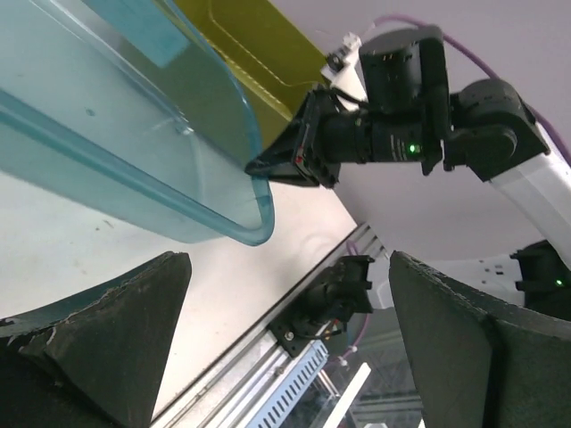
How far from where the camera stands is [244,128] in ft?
1.52

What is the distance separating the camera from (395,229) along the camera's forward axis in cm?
82.5

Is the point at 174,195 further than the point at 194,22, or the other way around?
the point at 194,22

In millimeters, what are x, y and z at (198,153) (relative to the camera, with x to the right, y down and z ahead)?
(-114, -83, 456)

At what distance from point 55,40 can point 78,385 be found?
35.7cm

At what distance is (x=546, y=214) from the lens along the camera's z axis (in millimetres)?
339

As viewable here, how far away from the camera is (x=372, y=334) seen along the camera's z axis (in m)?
0.71

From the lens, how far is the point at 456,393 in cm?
8.8

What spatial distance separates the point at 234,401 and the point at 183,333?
11.5 cm

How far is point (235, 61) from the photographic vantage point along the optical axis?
75.8 cm

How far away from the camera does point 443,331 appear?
0.10m

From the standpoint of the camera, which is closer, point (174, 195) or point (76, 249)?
point (174, 195)

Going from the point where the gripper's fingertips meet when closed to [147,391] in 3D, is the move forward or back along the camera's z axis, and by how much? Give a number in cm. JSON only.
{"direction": "back", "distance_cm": 3.8}

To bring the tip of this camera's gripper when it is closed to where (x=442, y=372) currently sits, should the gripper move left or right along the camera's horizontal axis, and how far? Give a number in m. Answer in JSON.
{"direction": "right", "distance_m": 0.044}

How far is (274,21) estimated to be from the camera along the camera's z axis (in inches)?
27.16

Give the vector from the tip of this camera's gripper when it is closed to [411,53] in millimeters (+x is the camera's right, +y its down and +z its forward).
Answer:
(102, -150, 131)

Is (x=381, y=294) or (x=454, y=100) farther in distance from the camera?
(x=381, y=294)

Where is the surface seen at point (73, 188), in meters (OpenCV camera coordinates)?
(-0.152, -0.021, 0.248)

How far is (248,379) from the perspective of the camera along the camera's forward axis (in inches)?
19.54

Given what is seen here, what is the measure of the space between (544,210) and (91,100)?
17.78 inches

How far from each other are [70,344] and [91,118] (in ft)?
1.02

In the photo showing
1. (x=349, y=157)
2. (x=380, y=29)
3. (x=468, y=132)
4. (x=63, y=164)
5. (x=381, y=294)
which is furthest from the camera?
(x=380, y=29)

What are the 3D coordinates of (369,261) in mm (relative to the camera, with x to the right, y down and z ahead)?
(129, 68, 536)

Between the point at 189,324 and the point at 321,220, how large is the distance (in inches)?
14.65

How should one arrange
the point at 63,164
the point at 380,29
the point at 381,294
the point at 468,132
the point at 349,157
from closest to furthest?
the point at 63,164, the point at 468,132, the point at 349,157, the point at 381,294, the point at 380,29

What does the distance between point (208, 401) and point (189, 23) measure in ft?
1.51

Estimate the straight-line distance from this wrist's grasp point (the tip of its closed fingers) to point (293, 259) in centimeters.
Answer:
50.6
